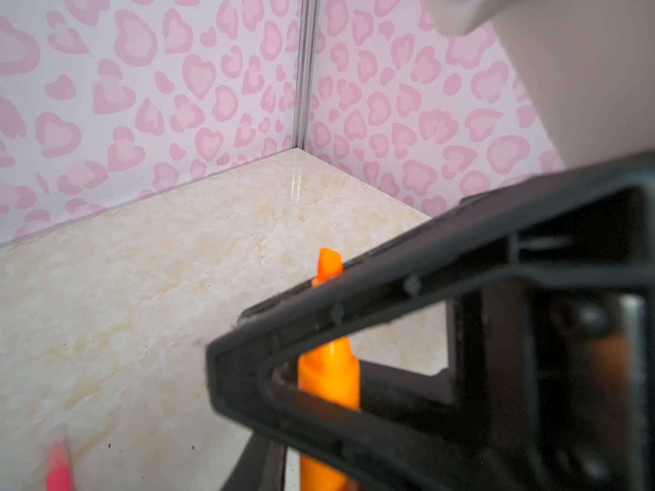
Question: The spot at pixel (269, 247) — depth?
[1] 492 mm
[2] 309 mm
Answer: 1

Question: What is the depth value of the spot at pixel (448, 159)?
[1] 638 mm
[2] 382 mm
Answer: 1

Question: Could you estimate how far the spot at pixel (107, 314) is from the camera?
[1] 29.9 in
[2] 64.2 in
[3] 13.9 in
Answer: 3

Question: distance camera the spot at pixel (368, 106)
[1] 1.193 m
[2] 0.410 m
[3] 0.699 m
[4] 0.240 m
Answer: 3

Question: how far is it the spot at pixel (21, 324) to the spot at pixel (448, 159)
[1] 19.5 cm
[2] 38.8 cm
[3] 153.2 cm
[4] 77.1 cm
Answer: 4

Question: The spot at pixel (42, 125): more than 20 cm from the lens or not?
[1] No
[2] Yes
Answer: 2

